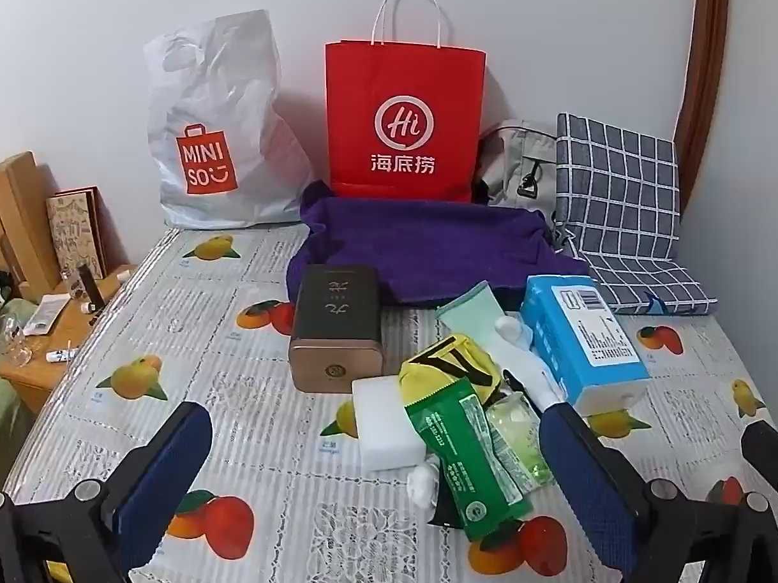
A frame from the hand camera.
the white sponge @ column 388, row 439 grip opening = 4.2 centimetres
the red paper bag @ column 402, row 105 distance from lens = 51.6 centimetres
